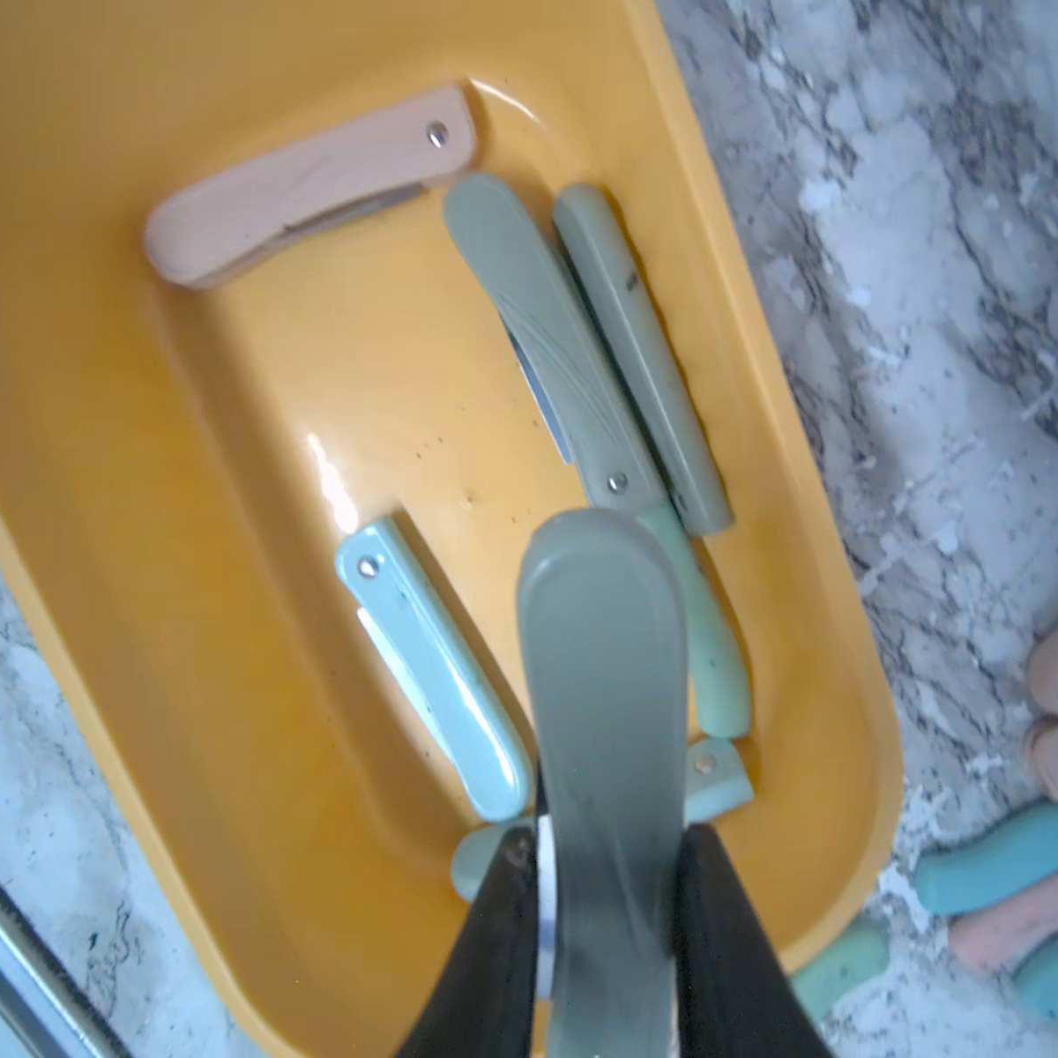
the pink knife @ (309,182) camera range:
17 centimetres.
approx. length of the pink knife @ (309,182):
10 centimetres.
